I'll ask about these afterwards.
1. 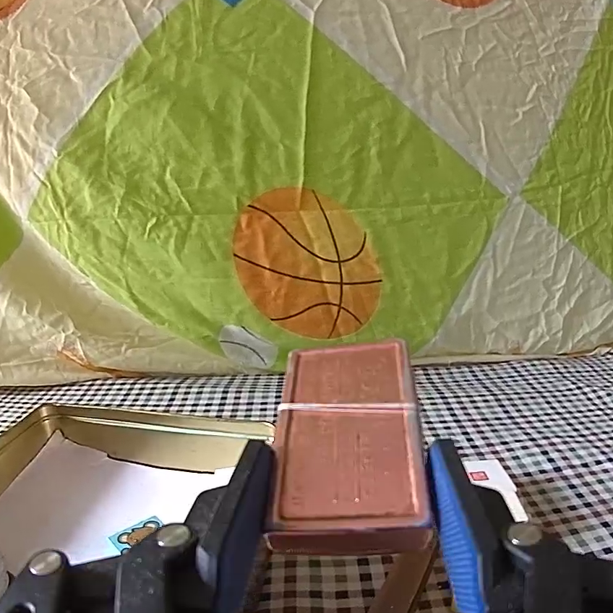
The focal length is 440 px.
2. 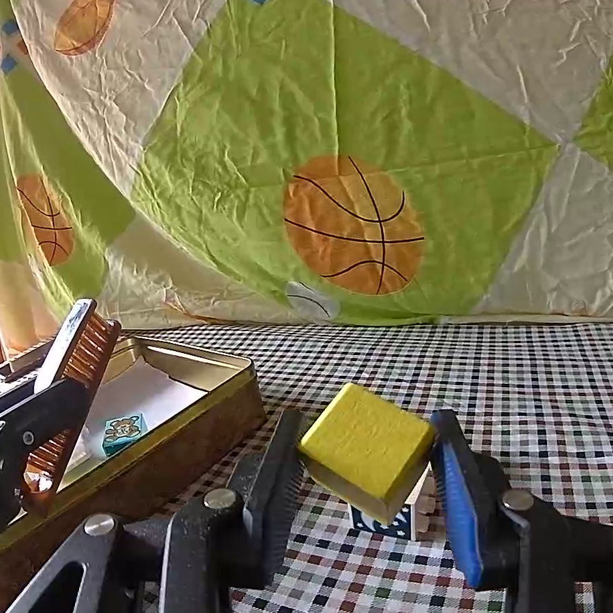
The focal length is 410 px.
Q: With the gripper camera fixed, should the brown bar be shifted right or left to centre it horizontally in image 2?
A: Right.
